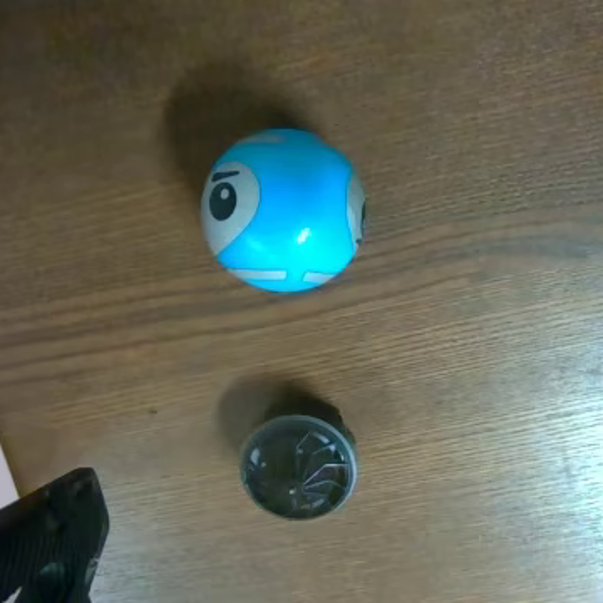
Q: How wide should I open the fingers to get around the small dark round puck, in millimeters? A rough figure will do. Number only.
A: 50
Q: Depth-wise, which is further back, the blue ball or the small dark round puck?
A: small dark round puck
